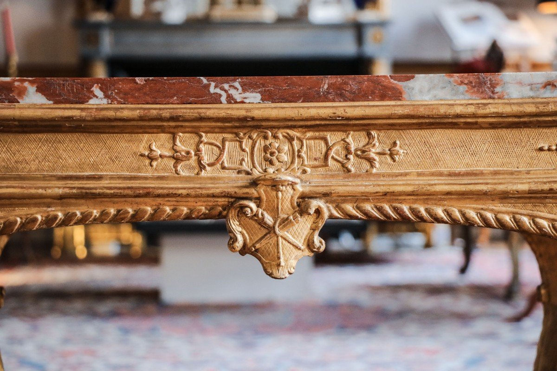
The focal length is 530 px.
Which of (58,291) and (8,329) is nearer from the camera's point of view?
(8,329)

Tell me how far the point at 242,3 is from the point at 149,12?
0.88m

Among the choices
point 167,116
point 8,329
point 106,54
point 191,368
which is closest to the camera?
point 167,116

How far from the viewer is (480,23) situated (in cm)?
508

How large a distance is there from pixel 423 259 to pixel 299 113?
12.3 ft

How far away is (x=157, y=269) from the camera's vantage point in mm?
3988

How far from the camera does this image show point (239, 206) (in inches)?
30.7

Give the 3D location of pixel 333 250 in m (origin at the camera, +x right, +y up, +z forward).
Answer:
(0.49, -0.58, 4.79)

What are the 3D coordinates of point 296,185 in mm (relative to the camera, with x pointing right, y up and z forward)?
(27, 0, 779)

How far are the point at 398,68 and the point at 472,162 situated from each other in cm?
465

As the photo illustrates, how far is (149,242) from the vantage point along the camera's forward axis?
4887mm

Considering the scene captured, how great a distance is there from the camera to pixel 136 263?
4.32 m

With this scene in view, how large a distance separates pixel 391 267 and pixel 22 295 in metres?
2.42

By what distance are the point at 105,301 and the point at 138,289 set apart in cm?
36

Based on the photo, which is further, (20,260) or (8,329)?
(20,260)

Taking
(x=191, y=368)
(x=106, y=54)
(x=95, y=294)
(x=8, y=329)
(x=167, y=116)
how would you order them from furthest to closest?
(x=106, y=54) > (x=95, y=294) > (x=8, y=329) > (x=191, y=368) > (x=167, y=116)

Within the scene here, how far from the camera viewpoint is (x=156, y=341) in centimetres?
206

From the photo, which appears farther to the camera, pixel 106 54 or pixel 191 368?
pixel 106 54

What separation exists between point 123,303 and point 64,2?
3.47 m

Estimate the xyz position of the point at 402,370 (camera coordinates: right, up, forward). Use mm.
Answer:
(394, -589, 1691)

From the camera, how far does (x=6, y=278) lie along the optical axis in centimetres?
359

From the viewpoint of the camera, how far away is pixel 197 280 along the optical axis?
2746 mm

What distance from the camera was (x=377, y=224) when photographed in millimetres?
4816
